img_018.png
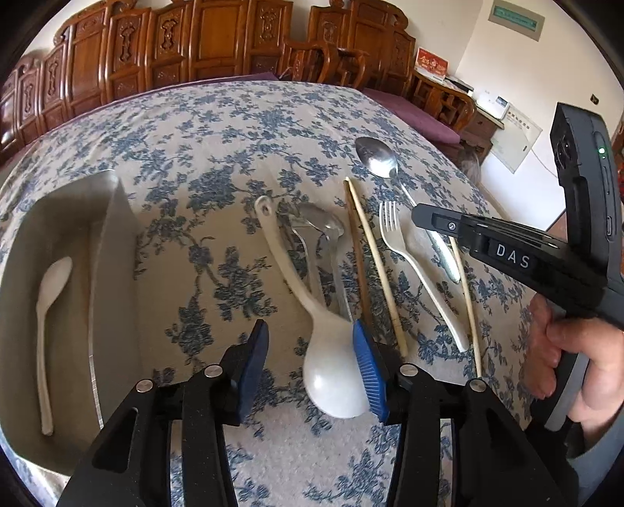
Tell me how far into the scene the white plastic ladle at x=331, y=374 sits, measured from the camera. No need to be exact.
0.12 m
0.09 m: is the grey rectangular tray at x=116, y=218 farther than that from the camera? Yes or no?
yes
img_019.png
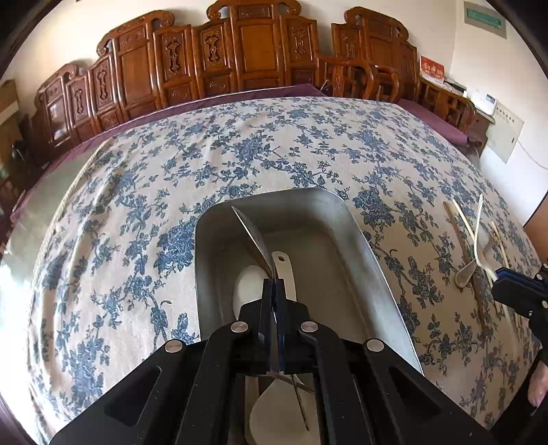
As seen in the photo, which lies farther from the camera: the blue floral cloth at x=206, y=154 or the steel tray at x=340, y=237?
the blue floral cloth
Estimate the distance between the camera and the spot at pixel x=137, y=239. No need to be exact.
0.22 m
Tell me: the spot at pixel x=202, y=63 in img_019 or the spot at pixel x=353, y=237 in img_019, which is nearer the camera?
the spot at pixel x=353, y=237 in img_019
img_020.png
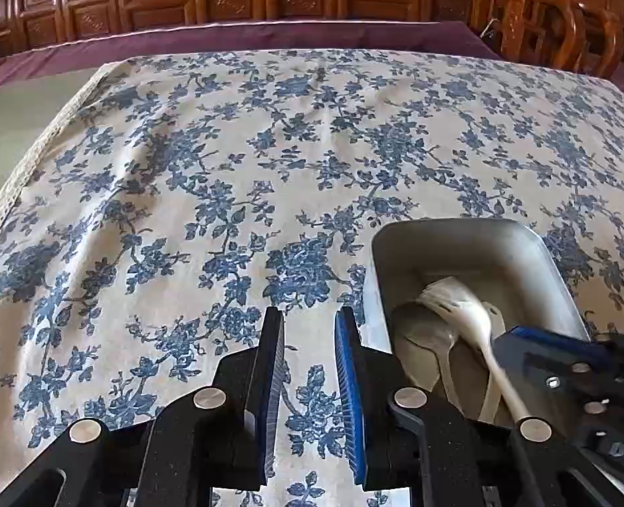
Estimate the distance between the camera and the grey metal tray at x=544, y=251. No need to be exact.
0.24 m
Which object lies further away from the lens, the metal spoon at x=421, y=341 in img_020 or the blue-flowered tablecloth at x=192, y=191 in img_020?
the blue-flowered tablecloth
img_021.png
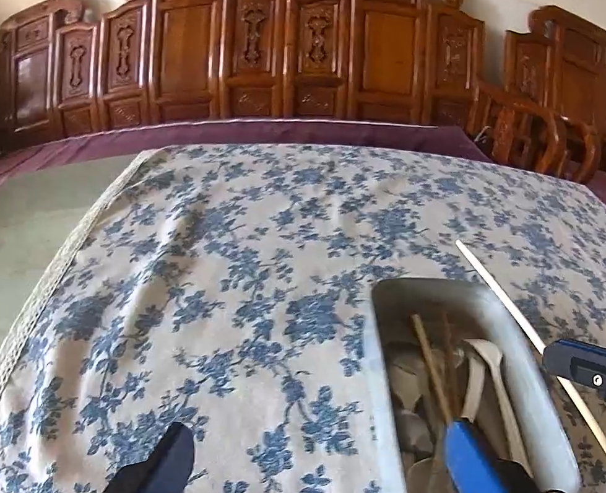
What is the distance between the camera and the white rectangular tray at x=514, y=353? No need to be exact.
0.27 m
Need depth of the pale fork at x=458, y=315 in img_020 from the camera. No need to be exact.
0.25 m
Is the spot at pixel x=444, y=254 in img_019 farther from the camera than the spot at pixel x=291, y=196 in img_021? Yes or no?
no
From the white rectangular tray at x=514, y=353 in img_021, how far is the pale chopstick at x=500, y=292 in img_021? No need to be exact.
0.06 m
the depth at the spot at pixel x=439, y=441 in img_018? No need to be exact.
0.04 m
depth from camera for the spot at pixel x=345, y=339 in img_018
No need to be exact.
0.13 m
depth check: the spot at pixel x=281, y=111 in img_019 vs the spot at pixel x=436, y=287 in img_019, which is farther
the spot at pixel x=281, y=111 in img_019
